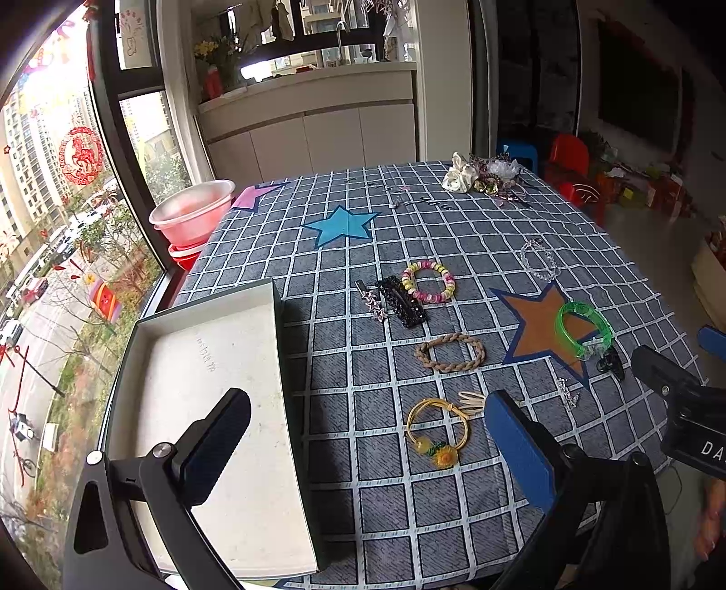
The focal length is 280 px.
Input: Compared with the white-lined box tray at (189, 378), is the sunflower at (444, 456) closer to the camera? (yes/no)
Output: yes
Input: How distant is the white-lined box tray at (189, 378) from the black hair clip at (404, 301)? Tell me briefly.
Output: Somewhere around 25.0 centimetres.
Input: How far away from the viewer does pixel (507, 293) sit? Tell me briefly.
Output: It's roughly 29.9 centimetres from the lens.
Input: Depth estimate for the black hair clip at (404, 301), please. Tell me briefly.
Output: About 29.8 centimetres from the camera.
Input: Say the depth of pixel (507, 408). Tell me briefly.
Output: Close to 8.5 centimetres.
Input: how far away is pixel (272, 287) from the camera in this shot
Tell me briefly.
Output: Around 29.0 centimetres.
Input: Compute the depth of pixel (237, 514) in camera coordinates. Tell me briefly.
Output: That's 16.1 centimetres.
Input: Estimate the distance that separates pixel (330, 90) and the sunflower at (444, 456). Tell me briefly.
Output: About 147.6 centimetres apart.
